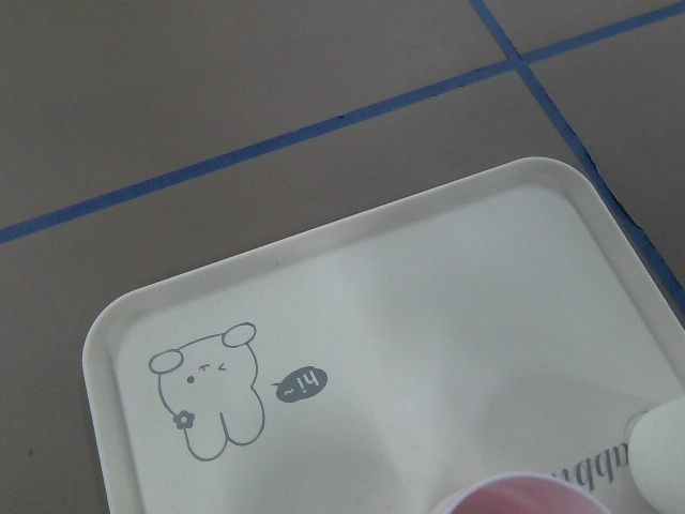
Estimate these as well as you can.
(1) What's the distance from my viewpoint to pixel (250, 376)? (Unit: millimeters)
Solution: About 270 millimeters from the camera.
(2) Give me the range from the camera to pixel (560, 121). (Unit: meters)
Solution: About 0.334 meters from the camera.
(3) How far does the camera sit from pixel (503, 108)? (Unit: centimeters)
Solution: It's about 33.8 centimeters away.
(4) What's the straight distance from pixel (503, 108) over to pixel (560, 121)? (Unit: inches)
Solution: Estimated: 1.5 inches.
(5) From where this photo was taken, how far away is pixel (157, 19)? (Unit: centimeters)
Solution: It's about 36.6 centimeters away.
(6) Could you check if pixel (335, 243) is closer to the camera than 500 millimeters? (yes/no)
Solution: Yes
